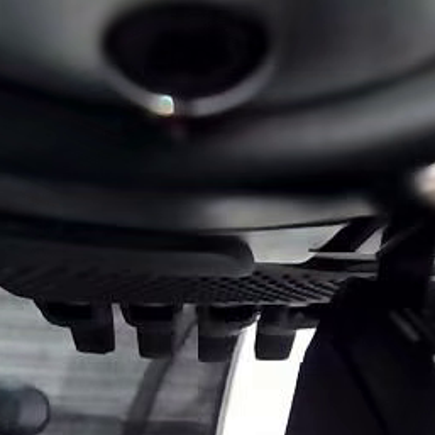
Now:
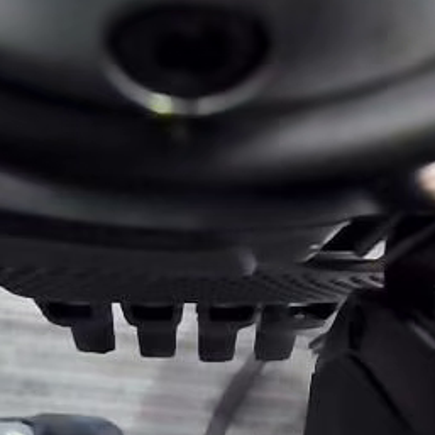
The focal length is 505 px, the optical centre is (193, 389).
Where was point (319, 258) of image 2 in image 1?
on the gripper
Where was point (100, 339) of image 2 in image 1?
on the gripper
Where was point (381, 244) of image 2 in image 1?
on the gripper
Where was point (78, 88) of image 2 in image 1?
on the gripper
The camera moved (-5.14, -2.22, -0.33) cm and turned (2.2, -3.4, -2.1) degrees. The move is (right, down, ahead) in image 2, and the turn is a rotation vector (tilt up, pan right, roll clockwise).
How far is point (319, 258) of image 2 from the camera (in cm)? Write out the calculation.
Same point in image 1: it moves with the camera, so can't triangulate
Estimated depth ~ 7.0 cm
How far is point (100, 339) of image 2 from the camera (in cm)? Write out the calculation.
Same point in image 1: it moves with the camera, so can't triangulate
Estimated depth ~ 12.5 cm
